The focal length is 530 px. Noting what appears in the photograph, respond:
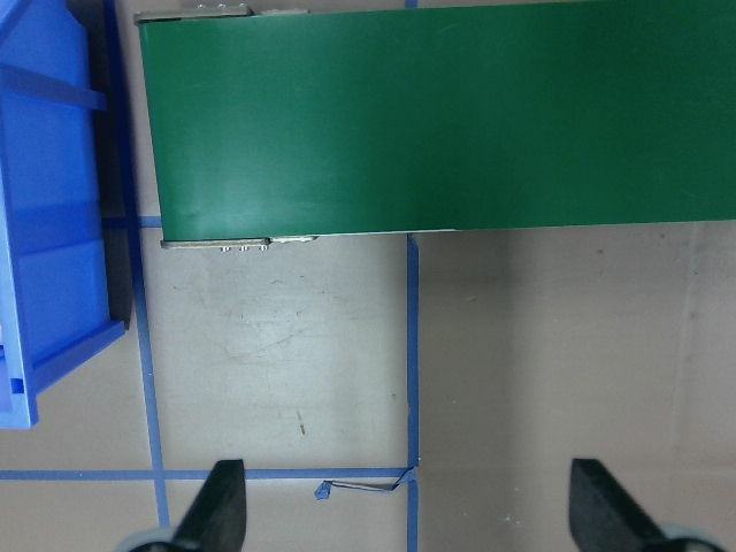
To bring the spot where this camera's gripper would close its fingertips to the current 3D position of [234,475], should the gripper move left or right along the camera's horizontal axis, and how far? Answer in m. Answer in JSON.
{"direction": "left", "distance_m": 0.047}

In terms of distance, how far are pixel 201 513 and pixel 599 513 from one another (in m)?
0.092

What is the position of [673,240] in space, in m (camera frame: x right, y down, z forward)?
(0.258, -0.032, 0.455)

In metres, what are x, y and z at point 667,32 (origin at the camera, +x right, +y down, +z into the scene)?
(0.201, -0.166, 0.360)

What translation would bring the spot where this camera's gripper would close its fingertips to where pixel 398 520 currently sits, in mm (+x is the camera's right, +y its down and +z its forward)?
(14, 174, 350)

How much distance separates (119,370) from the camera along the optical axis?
48.2 cm

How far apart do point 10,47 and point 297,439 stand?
1.213 ft

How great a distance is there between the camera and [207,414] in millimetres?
490

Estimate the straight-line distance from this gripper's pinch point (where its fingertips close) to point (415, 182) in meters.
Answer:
0.253

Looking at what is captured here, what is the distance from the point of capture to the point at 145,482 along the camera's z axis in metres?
0.505

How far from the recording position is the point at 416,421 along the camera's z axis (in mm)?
489

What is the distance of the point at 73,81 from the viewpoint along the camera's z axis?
39.9cm

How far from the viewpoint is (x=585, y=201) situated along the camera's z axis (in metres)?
0.379

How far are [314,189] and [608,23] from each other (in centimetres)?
22.9

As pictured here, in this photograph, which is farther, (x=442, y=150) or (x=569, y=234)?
(x=569, y=234)

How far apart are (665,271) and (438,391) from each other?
0.729 ft

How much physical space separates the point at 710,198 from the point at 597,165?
85 mm

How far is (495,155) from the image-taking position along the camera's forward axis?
375 mm

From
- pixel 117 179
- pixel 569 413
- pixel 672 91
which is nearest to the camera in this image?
pixel 672 91

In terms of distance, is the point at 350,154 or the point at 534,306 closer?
the point at 350,154

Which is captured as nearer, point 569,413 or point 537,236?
point 537,236

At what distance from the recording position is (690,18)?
0.358 metres

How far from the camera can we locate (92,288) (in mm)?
437

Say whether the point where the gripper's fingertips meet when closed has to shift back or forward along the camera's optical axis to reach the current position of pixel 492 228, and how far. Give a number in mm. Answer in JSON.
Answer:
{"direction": "forward", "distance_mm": 223}

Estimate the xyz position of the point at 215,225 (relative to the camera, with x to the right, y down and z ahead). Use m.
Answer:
(-0.112, -0.038, 0.386)

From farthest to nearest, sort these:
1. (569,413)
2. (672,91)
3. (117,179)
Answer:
(569,413) → (117,179) → (672,91)

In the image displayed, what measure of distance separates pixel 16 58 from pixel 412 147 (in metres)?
0.258
